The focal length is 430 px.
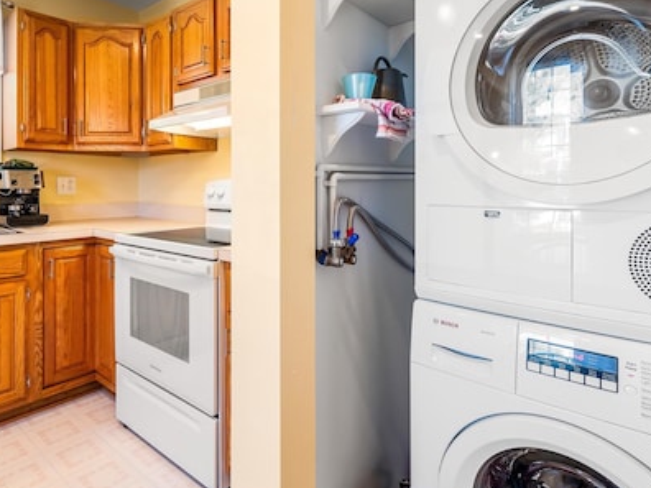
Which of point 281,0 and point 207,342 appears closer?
point 281,0

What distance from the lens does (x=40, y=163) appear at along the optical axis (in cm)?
246

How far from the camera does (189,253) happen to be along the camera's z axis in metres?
1.65

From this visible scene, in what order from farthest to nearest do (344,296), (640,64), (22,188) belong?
(22,188) → (344,296) → (640,64)

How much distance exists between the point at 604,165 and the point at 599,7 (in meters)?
0.31

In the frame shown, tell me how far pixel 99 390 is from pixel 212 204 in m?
1.43

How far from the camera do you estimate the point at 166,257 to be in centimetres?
172

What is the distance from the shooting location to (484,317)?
3.16ft

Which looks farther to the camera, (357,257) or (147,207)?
(147,207)

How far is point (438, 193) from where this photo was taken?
39.5 inches

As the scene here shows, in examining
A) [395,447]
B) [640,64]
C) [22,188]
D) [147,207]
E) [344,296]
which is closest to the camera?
[640,64]

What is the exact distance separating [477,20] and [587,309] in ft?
1.99

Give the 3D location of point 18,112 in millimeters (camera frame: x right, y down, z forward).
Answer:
(-1755, -749, 2162)

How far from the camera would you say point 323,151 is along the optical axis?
1084 mm

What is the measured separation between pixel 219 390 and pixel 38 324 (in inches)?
45.0

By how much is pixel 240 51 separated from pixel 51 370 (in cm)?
203

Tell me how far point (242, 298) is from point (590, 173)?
2.43 feet

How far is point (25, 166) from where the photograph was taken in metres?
2.22

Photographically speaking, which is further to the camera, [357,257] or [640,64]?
[357,257]

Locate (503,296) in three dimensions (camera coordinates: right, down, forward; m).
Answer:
(0.35, 0.10, 0.94)

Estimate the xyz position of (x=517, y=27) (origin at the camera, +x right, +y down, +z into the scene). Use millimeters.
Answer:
(389, -454, 913)

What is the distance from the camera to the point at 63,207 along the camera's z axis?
2.59 meters

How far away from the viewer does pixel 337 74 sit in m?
1.14
